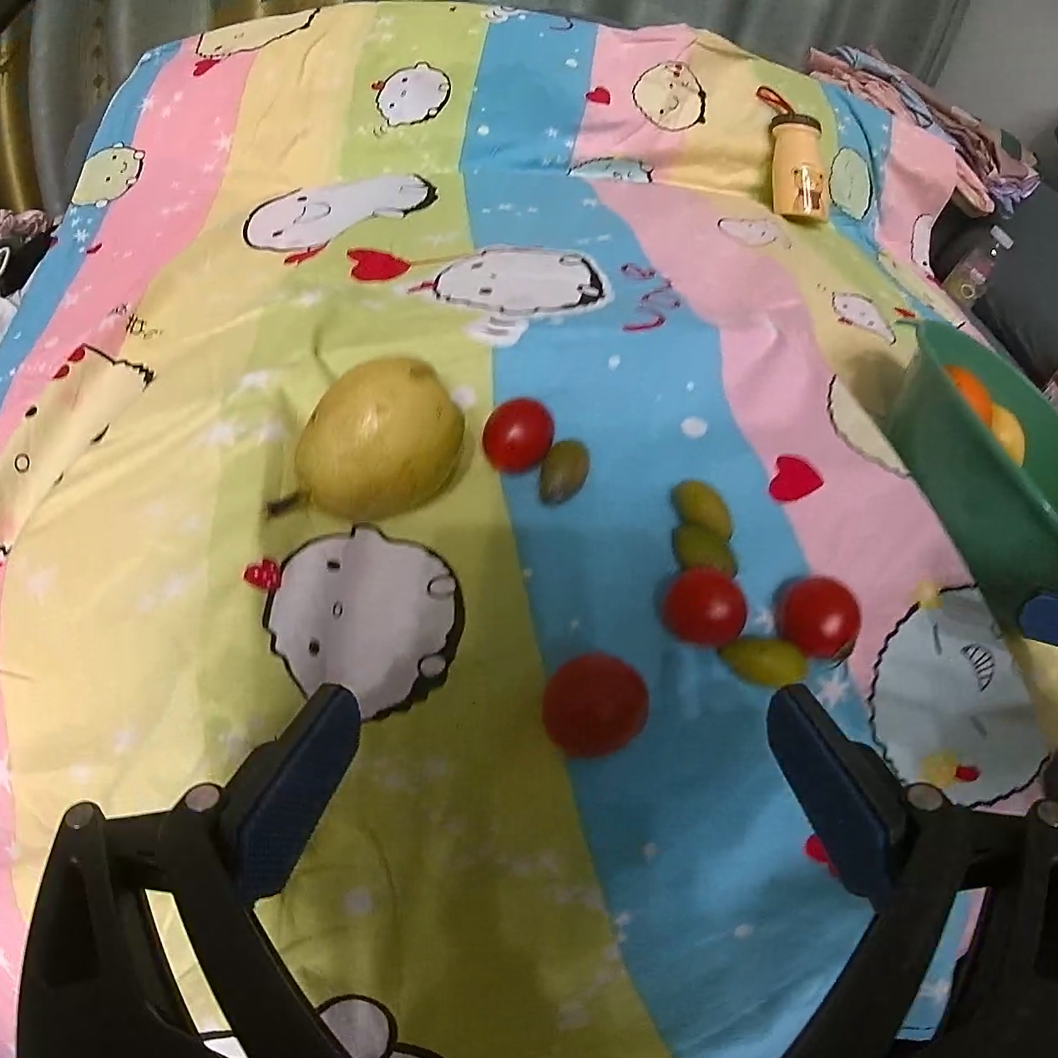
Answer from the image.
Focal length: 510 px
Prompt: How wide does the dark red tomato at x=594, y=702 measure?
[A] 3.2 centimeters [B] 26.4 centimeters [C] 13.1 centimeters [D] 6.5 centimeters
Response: A

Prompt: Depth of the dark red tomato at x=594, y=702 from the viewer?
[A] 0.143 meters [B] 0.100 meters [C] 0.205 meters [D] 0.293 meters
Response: A

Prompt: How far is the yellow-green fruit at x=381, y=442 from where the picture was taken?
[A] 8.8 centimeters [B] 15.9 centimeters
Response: B

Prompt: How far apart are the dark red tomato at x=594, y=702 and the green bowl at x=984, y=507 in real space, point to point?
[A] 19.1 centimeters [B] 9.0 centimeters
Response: A

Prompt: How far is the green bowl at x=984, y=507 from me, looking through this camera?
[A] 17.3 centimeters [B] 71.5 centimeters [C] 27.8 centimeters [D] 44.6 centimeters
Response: A

